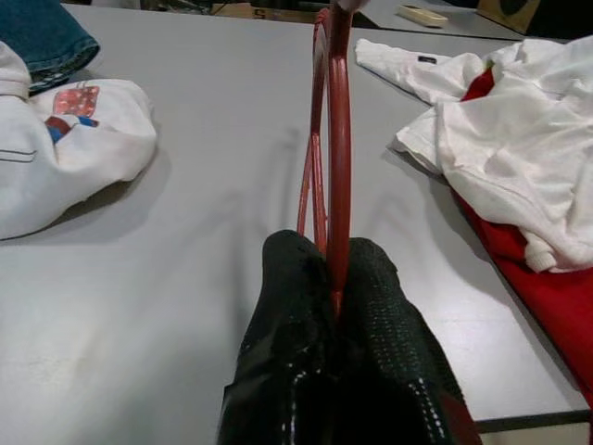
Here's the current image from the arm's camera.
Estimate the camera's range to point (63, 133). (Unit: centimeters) 23.9 centimeters
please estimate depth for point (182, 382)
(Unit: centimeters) 16.8 centimeters
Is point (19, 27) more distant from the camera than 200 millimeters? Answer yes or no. Yes
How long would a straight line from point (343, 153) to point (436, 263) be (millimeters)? 204 millimeters
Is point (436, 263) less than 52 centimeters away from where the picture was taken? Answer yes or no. Yes
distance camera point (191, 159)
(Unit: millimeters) 306 millimeters
